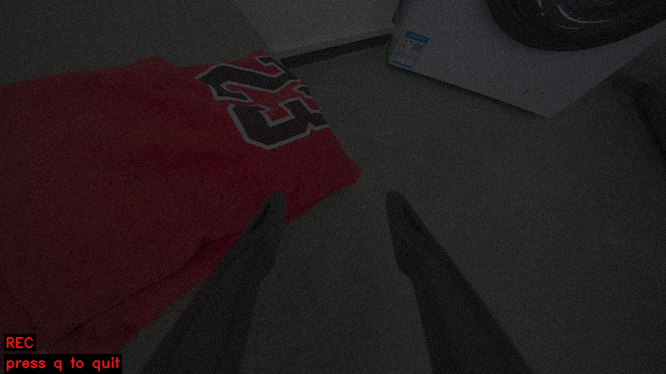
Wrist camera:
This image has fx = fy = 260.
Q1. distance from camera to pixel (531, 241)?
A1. Close to 66.1 centimeters.

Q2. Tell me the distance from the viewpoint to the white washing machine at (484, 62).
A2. Looks like 78.8 centimeters.

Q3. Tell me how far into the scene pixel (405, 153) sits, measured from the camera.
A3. It's 73.6 centimeters away.

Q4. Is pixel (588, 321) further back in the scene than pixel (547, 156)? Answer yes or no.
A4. no

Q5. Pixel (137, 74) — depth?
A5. It's about 14.8 centimeters away.

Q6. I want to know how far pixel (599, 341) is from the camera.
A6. I'd say 56.3 centimeters.

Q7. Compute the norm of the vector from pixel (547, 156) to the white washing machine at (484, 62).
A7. approx 37.4 centimeters

